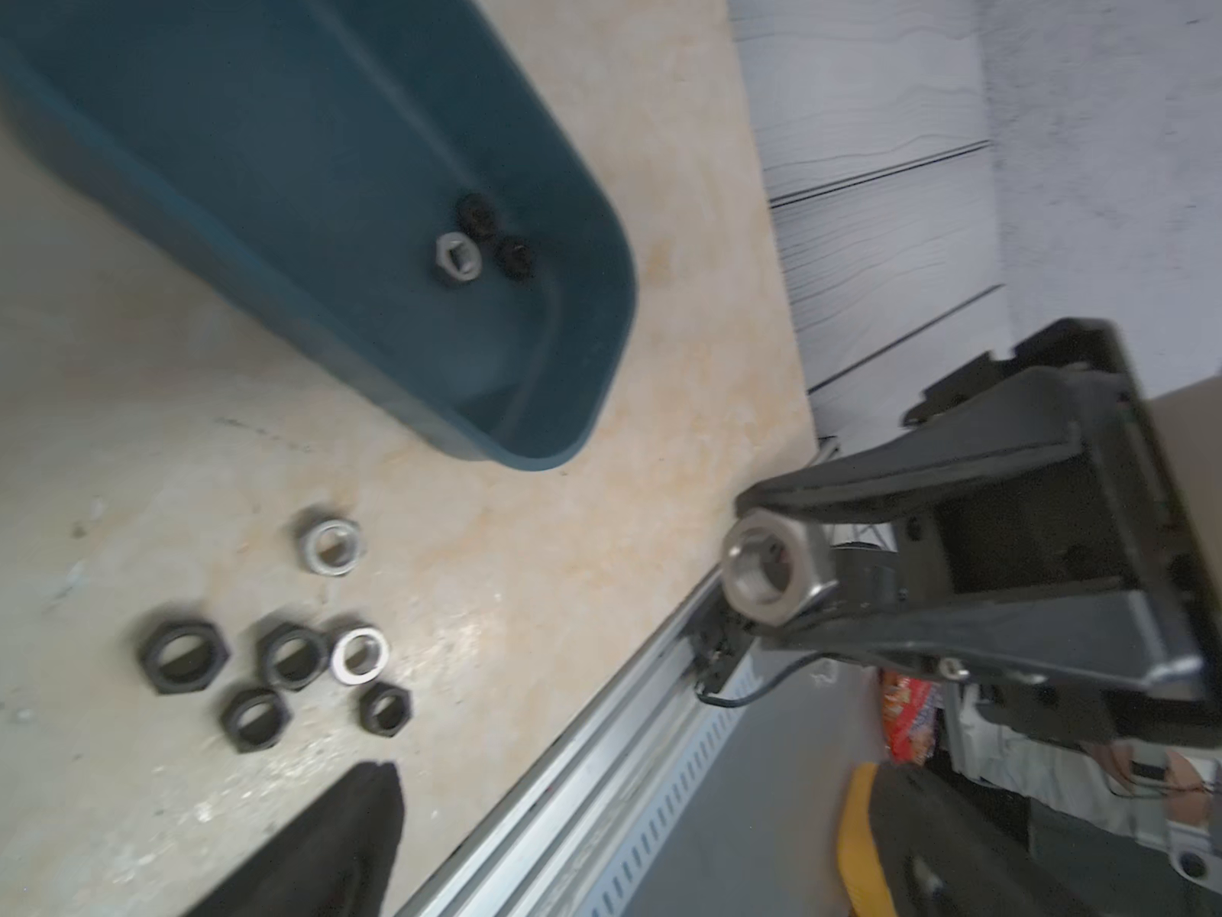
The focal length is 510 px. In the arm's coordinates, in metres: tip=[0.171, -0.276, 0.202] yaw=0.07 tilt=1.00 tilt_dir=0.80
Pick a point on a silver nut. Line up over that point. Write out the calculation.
Silver nut: at (770, 568)
Spot straight below the gripper: (290, 656)
Gap right in the picture ≈ 0.037 m
Gap up in the picture ≈ 0.036 m
Picture right, in the arm's axes = (cos(yaw), sin(yaw)) = (cos(0.07), sin(0.07)) = (0.998, 0.070)
Picture up, in the arm's axes = (-sin(yaw), cos(yaw)) = (-0.070, 0.998)
Move = gap right · picture right + gap up · picture up = 0.037 · (0.998, 0.070) + 0.036 · (-0.070, 0.998) = (0.034, 0.039) m
New position = tip + move = (0.171, -0.276) + (0.034, 0.039) = (0.205, -0.237) m
Length of the move = √(0.034² + 0.039²) = 0.052 m
Lined up to begin with (within 0.02 m)? 0.052 ≥ 0.02, so no
